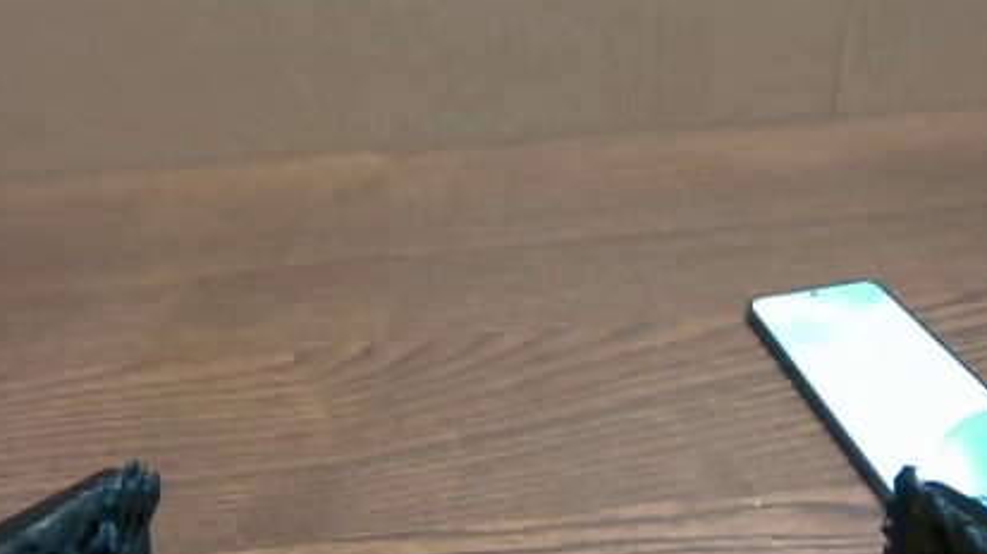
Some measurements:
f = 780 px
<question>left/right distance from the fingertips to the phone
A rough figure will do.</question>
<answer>right by 166 millimeters</answer>
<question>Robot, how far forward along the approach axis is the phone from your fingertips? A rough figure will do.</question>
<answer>approx. 197 millimeters</answer>
